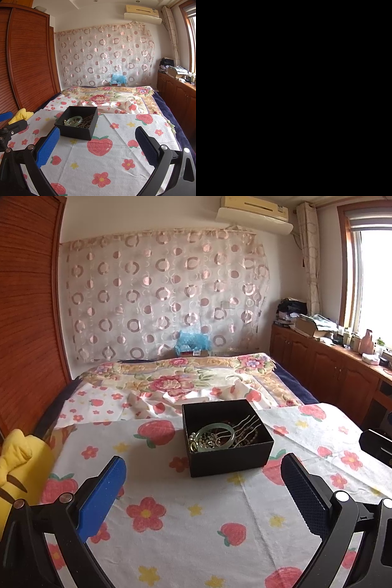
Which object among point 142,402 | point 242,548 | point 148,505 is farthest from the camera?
point 142,402

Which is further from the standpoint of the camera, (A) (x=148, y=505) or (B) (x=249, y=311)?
(B) (x=249, y=311)

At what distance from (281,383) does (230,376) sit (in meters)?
0.348

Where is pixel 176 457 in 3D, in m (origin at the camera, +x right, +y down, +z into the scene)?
(-0.033, 0.111, 0.313)

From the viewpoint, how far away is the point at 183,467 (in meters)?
0.294

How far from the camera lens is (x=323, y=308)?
5.514 feet

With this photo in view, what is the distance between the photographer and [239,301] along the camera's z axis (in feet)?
6.427

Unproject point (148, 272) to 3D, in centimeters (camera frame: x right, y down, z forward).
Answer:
(-50.4, -123.7, 168.4)

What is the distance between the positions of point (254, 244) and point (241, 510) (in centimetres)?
239.8

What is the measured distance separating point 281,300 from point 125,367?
193.8 cm

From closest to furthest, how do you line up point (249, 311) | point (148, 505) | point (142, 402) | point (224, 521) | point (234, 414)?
point (224, 521) → point (148, 505) → point (234, 414) → point (142, 402) → point (249, 311)

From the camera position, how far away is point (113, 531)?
18.6 centimetres

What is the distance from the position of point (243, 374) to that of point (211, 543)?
1197 mm

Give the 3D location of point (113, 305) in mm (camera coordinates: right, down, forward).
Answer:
(-874, -921, 1776)

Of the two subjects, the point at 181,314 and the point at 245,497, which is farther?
the point at 181,314

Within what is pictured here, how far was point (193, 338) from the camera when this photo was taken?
6.819 ft

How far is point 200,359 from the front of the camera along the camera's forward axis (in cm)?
147.0

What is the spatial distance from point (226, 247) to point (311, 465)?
2.183m

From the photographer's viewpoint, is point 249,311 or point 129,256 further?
point 249,311

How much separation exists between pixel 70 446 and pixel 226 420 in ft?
1.062

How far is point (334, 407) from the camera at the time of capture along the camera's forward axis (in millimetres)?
443

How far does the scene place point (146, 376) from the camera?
1283mm

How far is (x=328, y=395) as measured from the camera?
4.513 ft
